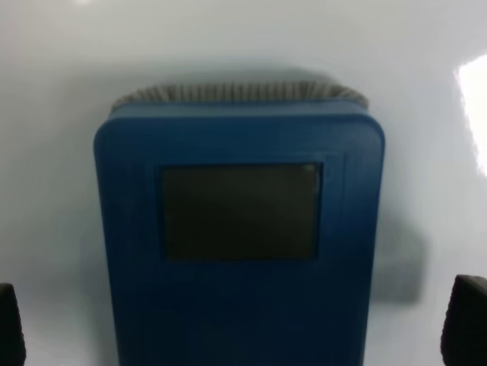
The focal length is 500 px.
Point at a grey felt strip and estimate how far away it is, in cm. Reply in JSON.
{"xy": [235, 92], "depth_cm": 11.8}
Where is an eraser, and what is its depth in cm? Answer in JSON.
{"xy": [239, 269], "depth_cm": 10.8}
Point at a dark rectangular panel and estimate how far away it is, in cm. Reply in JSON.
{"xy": [239, 211], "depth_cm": 10.3}
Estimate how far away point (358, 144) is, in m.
0.097
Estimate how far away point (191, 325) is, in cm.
11.2
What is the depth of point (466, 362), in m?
0.106
